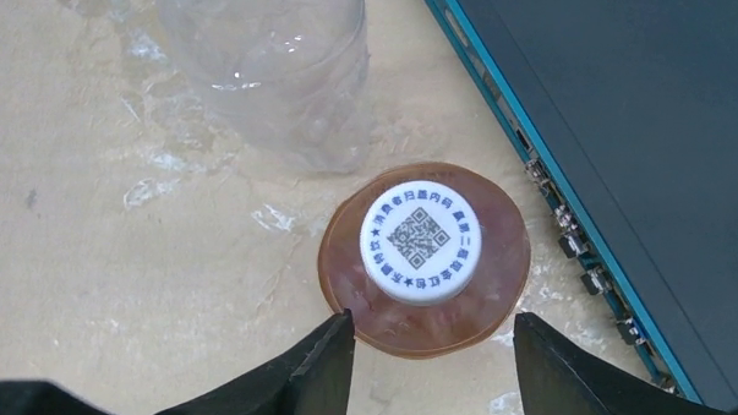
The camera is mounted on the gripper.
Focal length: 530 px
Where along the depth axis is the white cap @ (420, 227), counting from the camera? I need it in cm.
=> 13.7 cm
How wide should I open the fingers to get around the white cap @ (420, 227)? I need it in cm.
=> 3.1 cm
